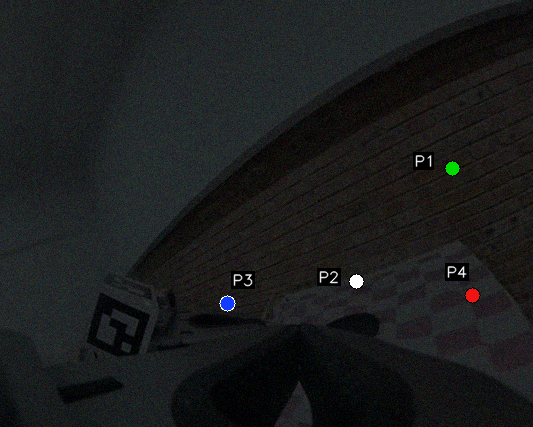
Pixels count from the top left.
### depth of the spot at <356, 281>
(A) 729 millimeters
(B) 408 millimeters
(A)

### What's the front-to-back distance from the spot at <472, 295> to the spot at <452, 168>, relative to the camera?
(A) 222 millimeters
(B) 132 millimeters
(A)

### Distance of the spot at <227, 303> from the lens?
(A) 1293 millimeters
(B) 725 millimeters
(A)

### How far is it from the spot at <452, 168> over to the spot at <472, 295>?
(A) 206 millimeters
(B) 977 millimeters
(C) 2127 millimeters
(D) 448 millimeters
(D)

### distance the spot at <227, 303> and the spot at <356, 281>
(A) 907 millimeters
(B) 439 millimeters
(A)

